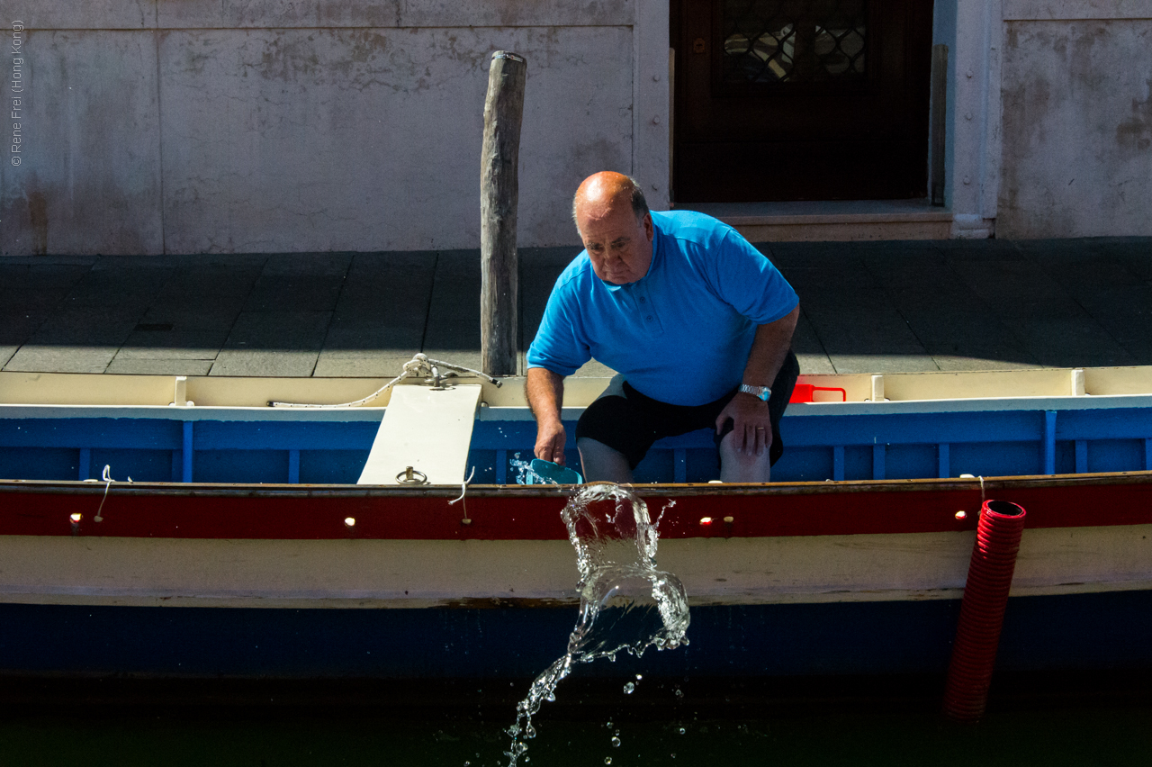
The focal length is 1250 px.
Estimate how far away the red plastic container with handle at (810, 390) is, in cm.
489.1
